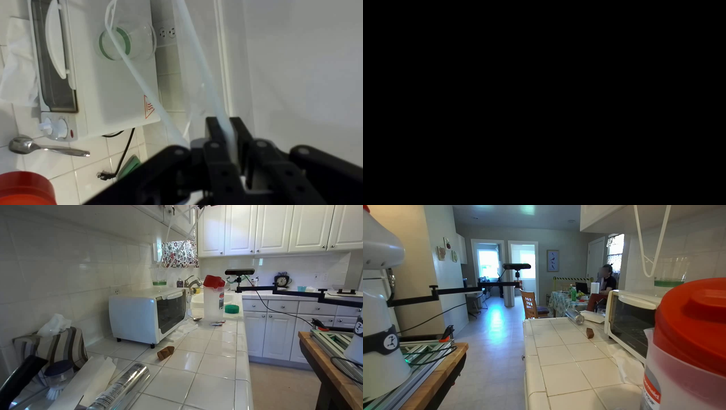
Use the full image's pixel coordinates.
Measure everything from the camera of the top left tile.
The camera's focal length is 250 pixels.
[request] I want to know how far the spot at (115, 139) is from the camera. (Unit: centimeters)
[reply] 77.8 cm.
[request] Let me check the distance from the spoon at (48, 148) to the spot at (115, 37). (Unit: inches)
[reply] 13.4 in.
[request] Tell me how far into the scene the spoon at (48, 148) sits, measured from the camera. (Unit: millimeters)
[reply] 627 mm.
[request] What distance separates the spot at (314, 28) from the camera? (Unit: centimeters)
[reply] 19.8 cm.
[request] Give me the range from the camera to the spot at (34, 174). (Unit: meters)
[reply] 0.408 m.
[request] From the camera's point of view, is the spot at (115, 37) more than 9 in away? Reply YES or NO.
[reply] YES.
